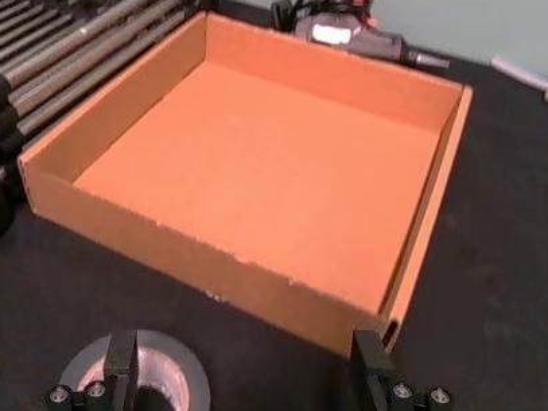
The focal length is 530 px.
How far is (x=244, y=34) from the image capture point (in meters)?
0.389

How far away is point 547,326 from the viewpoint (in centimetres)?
27.2

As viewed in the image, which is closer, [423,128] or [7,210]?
[7,210]

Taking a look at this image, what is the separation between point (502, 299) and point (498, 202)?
7.5 centimetres

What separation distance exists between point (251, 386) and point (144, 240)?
0.275 feet

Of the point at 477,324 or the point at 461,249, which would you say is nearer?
the point at 477,324

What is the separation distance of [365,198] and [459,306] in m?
0.081

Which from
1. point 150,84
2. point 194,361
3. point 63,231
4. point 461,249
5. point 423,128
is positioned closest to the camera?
point 194,361

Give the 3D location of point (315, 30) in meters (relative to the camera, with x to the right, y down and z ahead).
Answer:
(0.032, -0.139, 0.419)

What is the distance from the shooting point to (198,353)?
0.240m

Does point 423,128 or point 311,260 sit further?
point 423,128

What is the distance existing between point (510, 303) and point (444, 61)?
0.246 metres

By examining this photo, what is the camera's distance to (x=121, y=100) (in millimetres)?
325

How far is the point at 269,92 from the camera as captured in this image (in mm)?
394

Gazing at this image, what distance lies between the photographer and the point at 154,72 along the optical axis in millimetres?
349

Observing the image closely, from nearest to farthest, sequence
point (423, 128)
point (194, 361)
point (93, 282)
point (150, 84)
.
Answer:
point (194, 361), point (93, 282), point (150, 84), point (423, 128)

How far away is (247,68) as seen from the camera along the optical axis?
0.407 metres

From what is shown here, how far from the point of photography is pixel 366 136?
367 mm

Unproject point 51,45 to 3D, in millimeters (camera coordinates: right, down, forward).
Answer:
(-118, -85, 269)

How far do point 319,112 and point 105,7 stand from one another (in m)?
0.211

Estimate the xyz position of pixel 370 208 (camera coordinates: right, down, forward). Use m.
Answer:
(0.056, 0.001, 0.316)

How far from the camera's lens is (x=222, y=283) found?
0.823 ft

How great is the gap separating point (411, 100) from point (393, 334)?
0.645 feet
